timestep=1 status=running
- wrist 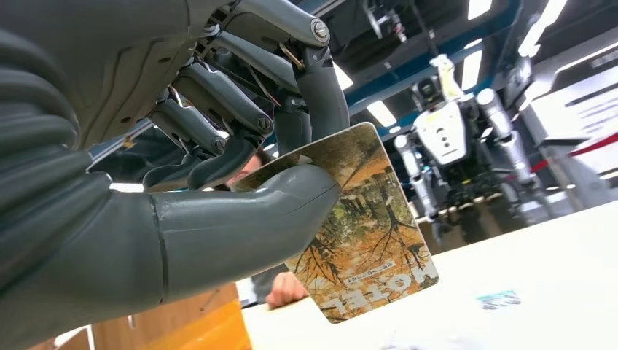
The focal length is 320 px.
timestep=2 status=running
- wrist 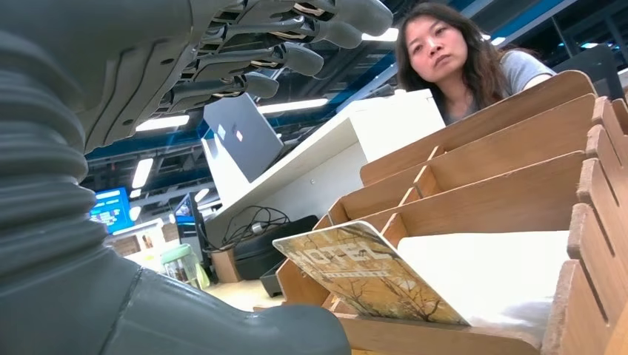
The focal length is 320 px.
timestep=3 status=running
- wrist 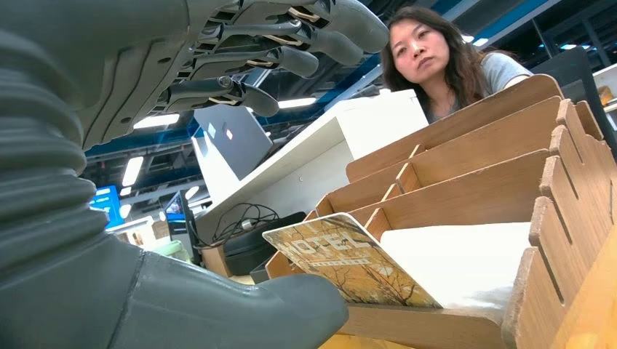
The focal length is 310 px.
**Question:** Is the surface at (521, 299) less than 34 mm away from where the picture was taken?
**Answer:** No.

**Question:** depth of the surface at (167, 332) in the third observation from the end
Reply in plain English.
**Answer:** The depth of the surface at (167, 332) in the third observation from the end is 213 mm.

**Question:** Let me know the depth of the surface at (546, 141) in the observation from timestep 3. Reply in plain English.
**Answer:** Measured from the camera, the surface at (546, 141) in the observation from timestep 3 is 158 mm away.

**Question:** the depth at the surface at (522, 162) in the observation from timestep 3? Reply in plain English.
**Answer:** The camera's distance to the surface at (522, 162) in the observation from timestep 3 comes out to 132 mm.

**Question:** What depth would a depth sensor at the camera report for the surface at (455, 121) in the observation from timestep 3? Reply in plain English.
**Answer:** The distance from the camera to the surface at (455, 121) in the observation from timestep 3 is 206 mm.

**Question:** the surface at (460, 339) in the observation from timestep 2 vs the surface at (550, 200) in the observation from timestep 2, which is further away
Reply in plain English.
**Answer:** Between the surface at (460, 339) in the observation from timestep 2 and the surface at (550, 200) in the observation from timestep 2, the object deeper in the scene is the surface at (550, 200) in the observation from timestep 2.

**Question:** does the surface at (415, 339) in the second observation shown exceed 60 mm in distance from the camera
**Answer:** Yes.

